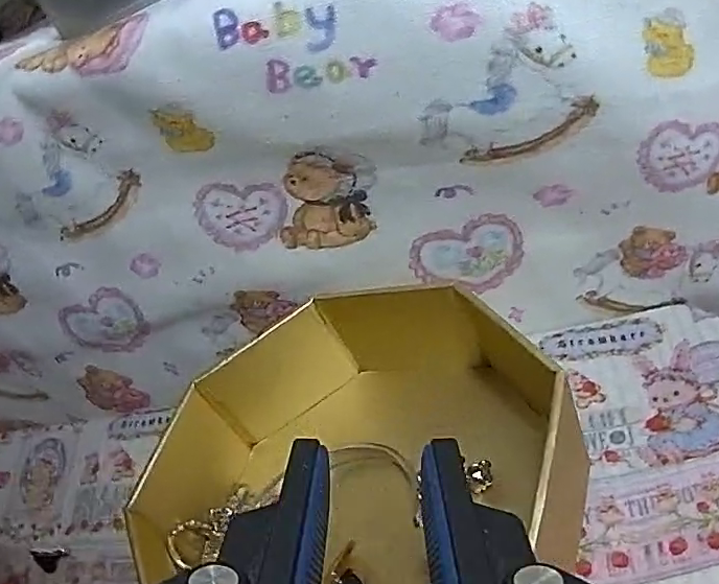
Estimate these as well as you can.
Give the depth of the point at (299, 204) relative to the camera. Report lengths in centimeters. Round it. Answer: ~19cm
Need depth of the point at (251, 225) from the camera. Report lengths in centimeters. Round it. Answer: ~20cm
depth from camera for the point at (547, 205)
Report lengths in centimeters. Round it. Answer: ~18cm
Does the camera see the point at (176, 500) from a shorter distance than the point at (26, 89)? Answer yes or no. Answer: No
